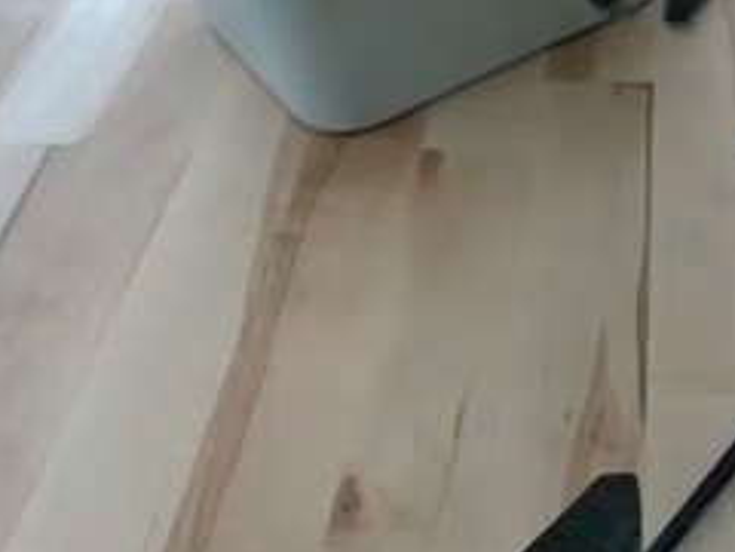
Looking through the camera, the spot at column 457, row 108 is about 402mm away.
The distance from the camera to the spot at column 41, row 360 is 348mm.
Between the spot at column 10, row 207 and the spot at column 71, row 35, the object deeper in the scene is the spot at column 71, row 35.
